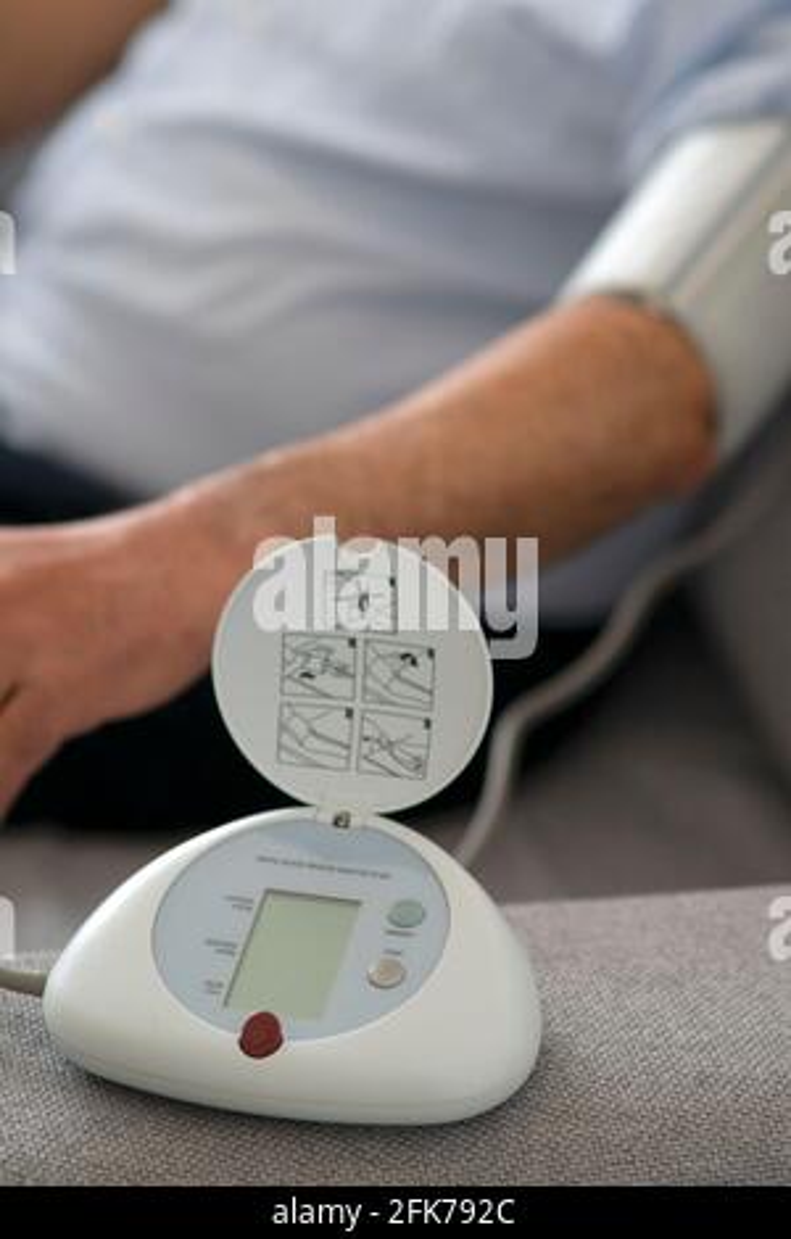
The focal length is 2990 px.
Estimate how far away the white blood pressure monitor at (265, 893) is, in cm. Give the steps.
Edge pixels: (298, 540), (301, 1122)
Physical span: about 15.0 cm
Span in pixels = sqrt((301 - 298)^2 + (1122 - 540)^2) = 582 px
Depth = focal length * physical span / span in pixels = 2990 * 15.0 / 582 = 77.1 cm
